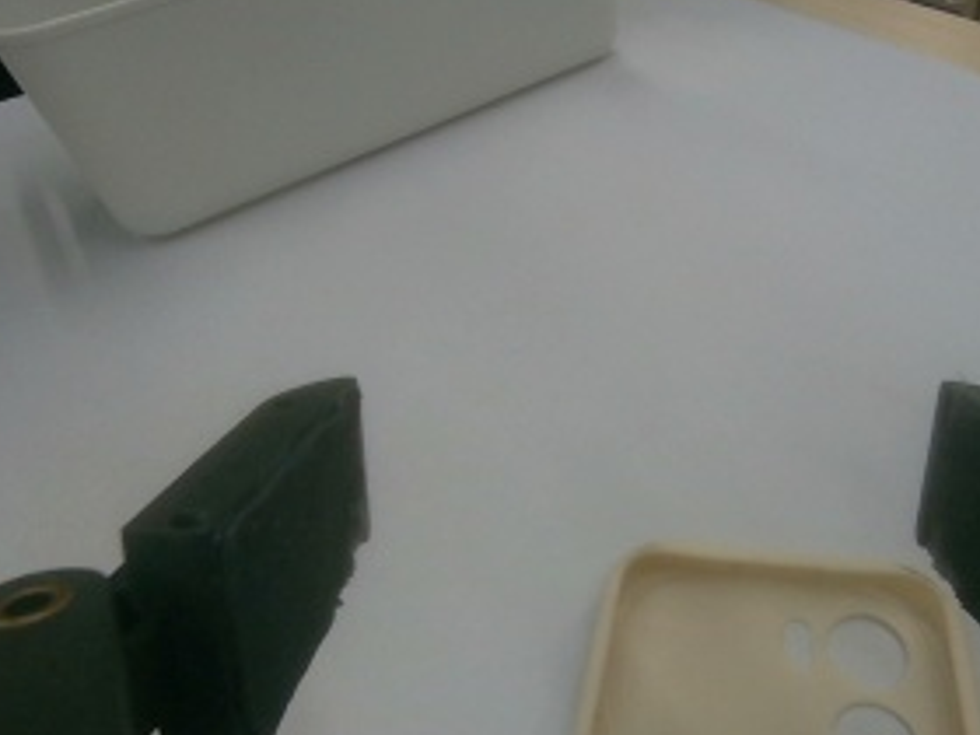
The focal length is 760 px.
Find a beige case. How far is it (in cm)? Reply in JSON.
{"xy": [778, 677], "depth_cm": 17.5}
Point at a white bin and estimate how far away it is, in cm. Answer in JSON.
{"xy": [222, 68], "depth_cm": 29.5}
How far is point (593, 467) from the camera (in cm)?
22.2
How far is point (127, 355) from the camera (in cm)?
27.6
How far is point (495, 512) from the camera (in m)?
0.214
